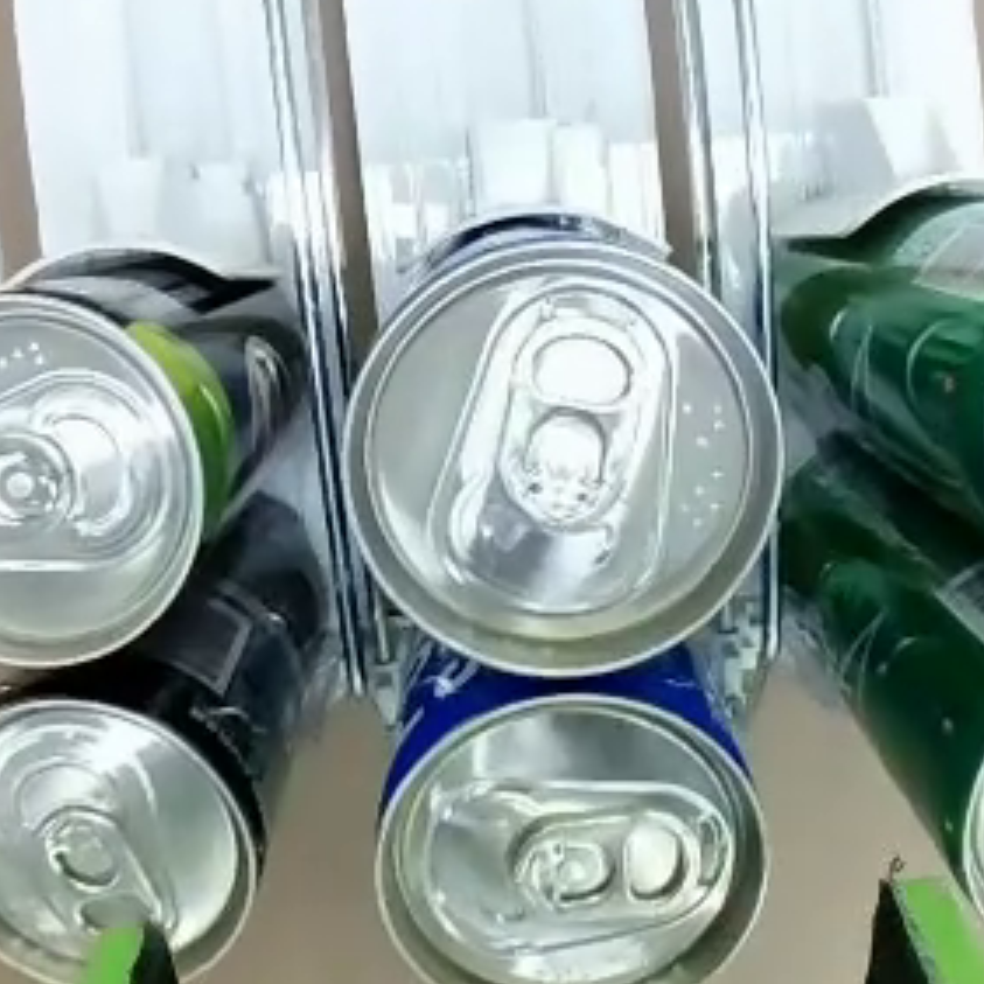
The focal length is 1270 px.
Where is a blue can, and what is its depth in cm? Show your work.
Location: (565, 824)
Endpoints: (379, 832), (761, 842)
Size in pixels = √((761 - 379)² + (842 - 832)²) = 382 px
Actual size ≈ 5.0 cm
Depth = focal length · actual size / size in pixels = 1270 · 5.0 / 382 = 16.6 cm
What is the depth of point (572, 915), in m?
0.163
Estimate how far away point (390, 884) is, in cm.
16.3
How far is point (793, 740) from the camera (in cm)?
31.0
